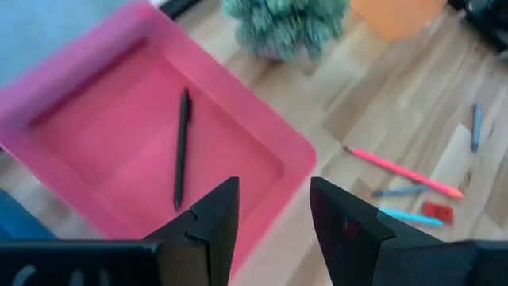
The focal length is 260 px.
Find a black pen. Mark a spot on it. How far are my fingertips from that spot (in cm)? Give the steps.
Where the fingertips would meet: pixel (279, 190), depth ≈ 11.0 cm
Black pen: pixel (181, 146), depth ≈ 29.7 cm
Ahead = object depth - fingertip depth = 29.7 - 11.0 = 18.7 cm
Right of the fingertips ≈ -9.6 cm
Down from the fingertips ≈ -1.8 cm
Straight-line distance = √(ahead² + right² + down²) = √(18.7² + (-9.6)² + (-1.8)²) = 21.1 cm
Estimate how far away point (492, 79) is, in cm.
44.8
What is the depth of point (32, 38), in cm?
29.4
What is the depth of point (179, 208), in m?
0.29
